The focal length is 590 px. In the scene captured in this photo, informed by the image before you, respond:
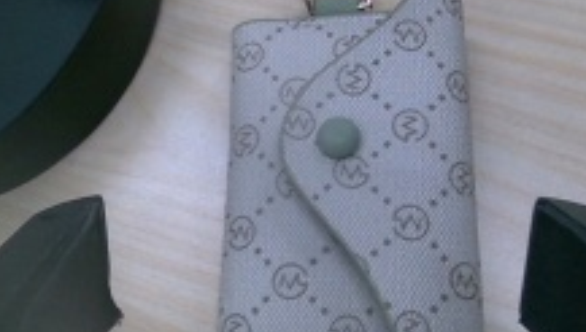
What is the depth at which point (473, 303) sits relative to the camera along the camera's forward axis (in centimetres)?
13.6

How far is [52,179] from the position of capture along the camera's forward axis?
180 mm

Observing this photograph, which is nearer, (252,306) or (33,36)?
(252,306)

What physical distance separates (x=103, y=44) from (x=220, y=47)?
1.44 inches

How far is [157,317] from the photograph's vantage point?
6.44 inches

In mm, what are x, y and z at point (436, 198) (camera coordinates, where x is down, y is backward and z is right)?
(8, -139, 33)

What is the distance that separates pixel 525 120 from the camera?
0.552ft

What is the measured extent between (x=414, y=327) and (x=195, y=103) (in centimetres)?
9.5

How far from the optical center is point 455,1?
0.159 m

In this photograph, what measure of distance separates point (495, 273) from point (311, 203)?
56mm

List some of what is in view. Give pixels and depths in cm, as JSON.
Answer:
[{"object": "grey key pouch", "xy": [349, 201], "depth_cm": 13.9}]

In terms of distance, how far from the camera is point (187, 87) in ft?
0.601

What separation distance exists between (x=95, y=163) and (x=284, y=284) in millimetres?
77

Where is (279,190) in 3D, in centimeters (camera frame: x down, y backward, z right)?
(0.6, -14.7, -0.4)

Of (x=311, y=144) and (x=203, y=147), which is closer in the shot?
(x=311, y=144)

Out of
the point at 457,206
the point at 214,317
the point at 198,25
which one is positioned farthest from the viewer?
the point at 198,25

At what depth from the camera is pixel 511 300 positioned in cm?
15.5

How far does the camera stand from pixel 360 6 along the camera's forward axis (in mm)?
176
